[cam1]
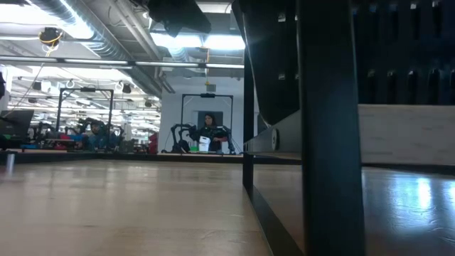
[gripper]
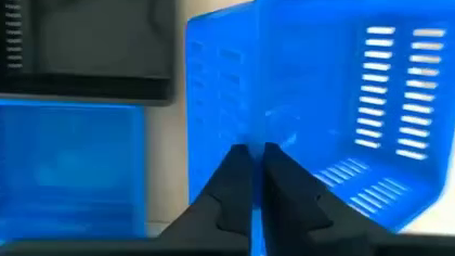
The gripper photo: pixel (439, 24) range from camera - 190 millimeters
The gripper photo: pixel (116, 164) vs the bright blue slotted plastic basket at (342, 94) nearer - the bright blue slotted plastic basket at (342, 94)
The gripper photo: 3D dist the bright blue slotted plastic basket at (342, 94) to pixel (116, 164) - 213 millimeters
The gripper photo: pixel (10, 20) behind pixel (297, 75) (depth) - 85 millimeters
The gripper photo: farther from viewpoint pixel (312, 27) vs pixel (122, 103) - pixel (122, 103)
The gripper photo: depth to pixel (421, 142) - 213 millimeters
